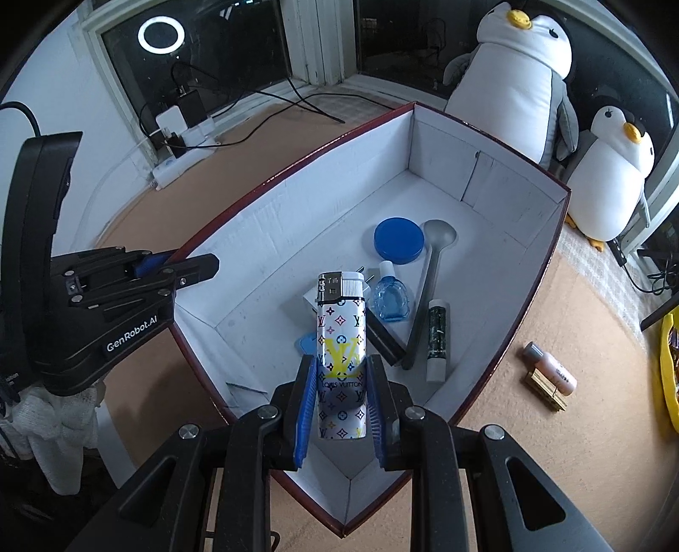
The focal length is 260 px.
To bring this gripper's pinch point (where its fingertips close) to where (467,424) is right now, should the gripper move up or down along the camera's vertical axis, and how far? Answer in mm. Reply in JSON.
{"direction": "down", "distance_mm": 71}

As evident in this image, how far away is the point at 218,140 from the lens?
38.8 cm

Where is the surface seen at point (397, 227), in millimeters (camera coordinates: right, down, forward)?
(55, -66, 247)

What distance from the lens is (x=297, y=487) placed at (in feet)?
0.303

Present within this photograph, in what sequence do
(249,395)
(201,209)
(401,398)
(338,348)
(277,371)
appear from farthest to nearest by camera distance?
1. (201,209)
2. (277,371)
3. (249,395)
4. (338,348)
5. (401,398)

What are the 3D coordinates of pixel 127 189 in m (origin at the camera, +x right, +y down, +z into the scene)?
(-0.374, -0.186, 0.317)

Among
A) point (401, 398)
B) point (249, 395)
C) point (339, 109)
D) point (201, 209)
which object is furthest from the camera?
point (339, 109)

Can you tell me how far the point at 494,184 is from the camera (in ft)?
0.742

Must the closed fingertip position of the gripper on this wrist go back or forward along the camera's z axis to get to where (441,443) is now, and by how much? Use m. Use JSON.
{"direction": "back", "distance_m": 0.067}

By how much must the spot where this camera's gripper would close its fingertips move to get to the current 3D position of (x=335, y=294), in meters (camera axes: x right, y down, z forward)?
(-0.004, -0.037, -0.006)

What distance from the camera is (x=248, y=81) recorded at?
401 millimetres

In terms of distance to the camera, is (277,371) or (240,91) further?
(240,91)

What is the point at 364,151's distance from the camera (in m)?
0.222

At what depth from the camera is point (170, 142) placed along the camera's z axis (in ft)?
1.012

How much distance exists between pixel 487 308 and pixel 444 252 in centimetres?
7.2

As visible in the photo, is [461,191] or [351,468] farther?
[461,191]

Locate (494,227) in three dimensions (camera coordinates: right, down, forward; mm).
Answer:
(179, -78, 261)

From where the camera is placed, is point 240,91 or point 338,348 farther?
point 240,91

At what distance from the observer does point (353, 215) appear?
0.275 metres

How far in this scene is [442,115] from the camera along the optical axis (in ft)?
0.684

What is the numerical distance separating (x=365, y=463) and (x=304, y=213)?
21.8 centimetres

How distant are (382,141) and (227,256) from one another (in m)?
0.185

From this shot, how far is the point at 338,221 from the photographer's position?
272 mm

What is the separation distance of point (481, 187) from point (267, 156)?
0.976 ft

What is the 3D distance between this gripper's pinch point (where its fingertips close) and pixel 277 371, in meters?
0.102

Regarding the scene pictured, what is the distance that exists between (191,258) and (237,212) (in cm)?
4.5

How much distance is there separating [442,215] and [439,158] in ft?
0.225
